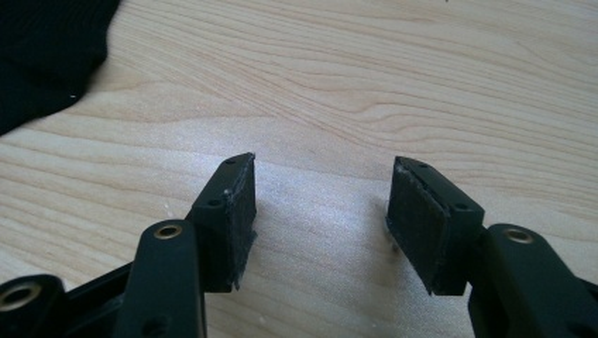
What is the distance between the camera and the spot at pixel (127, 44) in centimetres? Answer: 15 centimeters
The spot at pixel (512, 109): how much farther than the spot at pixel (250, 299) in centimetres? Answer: 4 centimeters
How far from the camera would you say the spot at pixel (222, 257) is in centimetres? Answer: 7 centimeters
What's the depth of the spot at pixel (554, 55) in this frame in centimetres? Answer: 15 centimeters
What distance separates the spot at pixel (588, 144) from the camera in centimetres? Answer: 13 centimeters
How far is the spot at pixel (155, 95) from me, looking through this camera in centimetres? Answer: 13 centimeters
